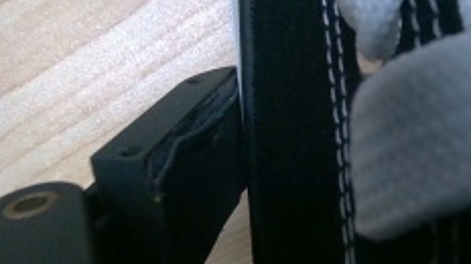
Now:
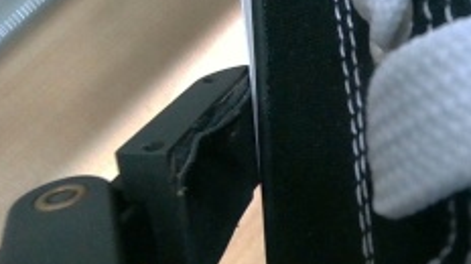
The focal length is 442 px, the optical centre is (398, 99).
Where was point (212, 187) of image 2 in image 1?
on the gripper
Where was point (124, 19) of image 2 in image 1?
out of view
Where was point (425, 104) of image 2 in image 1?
moved
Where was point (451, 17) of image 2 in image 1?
moved
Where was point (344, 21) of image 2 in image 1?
moved
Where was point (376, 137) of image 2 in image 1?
moved
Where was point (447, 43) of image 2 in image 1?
moved
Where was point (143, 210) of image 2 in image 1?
on the gripper
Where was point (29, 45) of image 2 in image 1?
out of view
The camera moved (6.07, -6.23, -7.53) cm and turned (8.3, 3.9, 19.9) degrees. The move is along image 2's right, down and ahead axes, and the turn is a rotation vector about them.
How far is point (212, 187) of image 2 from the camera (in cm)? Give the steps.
In image 1: it moves with the camera, so can't triangulate
Depth ~ 7.8 cm
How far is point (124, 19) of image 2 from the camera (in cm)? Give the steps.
In image 1: out of view, so can't triangulate
Depth ~ 19.9 cm
